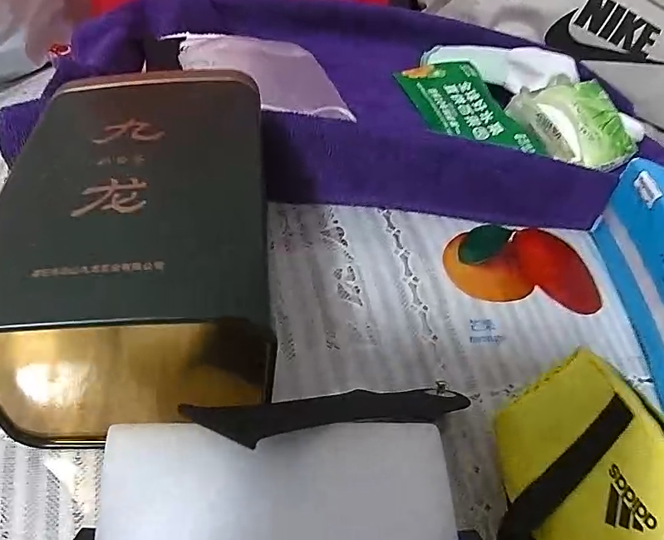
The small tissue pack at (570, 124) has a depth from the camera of 26.3 cm.
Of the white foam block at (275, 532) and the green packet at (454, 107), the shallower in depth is the white foam block.
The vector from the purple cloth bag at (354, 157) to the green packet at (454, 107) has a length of 11.0 cm.
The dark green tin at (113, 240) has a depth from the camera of 10.9 cm.
